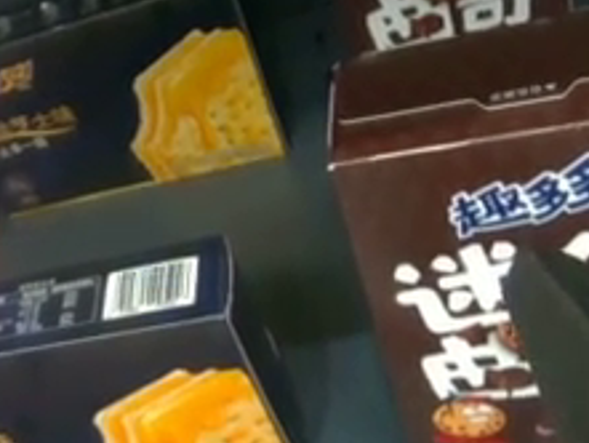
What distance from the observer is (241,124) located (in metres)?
0.456

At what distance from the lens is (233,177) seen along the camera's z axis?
0.469 meters

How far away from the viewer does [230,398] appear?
0.284m

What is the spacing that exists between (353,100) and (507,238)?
0.052 meters

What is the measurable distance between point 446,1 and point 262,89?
9.2 centimetres

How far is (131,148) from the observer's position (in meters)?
0.460

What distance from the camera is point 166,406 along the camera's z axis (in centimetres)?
28.6

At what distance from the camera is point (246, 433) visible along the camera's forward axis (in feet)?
0.988

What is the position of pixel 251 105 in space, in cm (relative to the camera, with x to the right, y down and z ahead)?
(-2.2, -5.7, 44.7)

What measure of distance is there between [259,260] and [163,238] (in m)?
0.057

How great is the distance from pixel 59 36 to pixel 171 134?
78mm

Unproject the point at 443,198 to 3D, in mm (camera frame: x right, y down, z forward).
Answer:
(35, -5, 226)

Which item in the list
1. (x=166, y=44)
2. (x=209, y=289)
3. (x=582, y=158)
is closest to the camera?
(x=582, y=158)

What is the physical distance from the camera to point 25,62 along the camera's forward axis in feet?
1.373

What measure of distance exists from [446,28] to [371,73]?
0.187 metres

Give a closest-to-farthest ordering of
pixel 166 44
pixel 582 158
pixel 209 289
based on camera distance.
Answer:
pixel 582 158 < pixel 209 289 < pixel 166 44

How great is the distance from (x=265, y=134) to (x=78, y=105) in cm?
9.6

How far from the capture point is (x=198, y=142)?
1.517ft

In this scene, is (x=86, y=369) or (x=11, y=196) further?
(x=11, y=196)

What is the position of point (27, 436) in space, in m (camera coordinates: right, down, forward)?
(-0.094, 0.076, 0.296)

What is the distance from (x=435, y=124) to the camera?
22.1 cm

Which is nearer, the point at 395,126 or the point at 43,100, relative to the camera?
the point at 395,126

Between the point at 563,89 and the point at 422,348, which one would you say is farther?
the point at 422,348
